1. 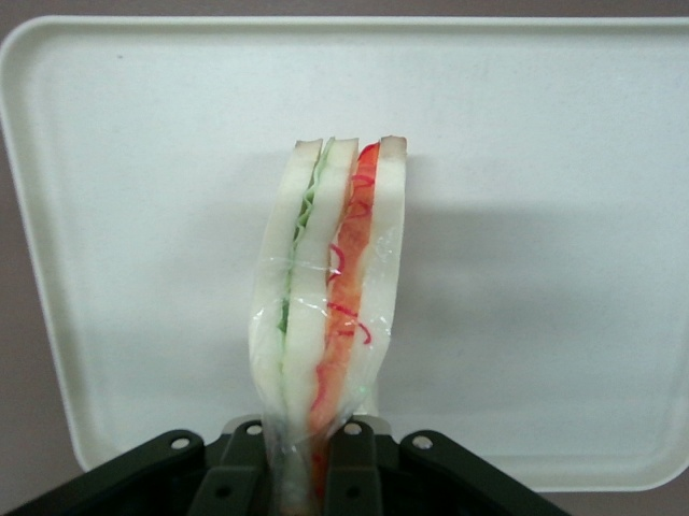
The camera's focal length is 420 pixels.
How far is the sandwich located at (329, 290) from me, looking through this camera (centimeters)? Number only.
12.8
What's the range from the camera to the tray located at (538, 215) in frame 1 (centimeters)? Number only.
22.2
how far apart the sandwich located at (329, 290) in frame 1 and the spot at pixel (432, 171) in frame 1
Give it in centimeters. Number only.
11.5
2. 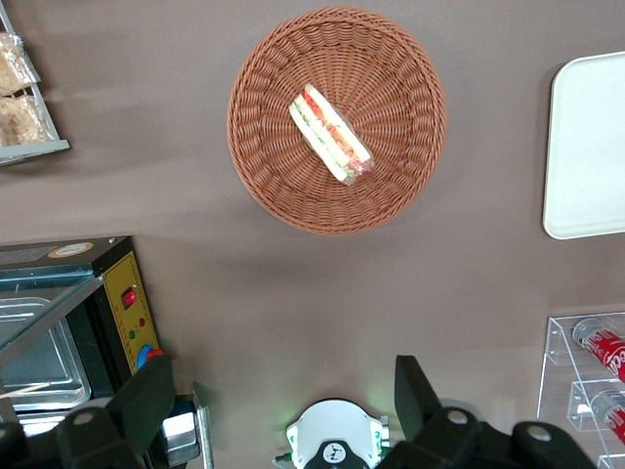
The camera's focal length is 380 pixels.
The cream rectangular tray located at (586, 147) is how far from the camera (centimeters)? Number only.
56.1
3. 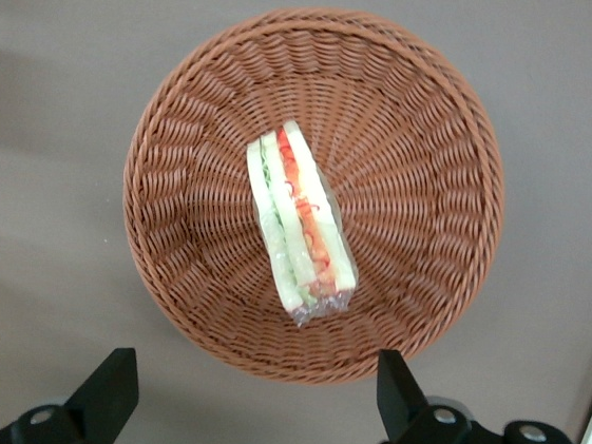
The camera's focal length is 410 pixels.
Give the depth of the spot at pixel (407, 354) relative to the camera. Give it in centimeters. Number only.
33.2
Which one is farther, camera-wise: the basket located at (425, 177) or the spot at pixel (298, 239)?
basket located at (425, 177)
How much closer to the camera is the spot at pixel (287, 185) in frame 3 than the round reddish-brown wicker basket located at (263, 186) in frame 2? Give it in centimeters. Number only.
26.5
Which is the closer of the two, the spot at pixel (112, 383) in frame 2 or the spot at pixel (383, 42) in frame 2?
spot at pixel (383, 42) in frame 2
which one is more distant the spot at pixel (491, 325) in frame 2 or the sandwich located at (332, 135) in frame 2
spot at pixel (491, 325) in frame 2
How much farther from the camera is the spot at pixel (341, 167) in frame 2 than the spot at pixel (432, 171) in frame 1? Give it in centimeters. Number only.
23.8
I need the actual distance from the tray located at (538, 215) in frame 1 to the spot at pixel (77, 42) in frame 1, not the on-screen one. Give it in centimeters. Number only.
24.5
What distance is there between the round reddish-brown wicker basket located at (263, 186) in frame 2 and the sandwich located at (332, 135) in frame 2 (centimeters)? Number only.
13.6
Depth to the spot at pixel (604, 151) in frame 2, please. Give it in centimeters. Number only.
56.3
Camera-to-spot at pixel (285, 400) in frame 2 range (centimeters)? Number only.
73.3
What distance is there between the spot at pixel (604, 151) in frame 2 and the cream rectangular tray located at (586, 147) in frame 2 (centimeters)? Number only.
3.0
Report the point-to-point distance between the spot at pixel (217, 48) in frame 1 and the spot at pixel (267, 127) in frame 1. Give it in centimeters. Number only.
4.3
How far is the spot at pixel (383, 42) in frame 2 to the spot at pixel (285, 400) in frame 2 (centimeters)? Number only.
63.4
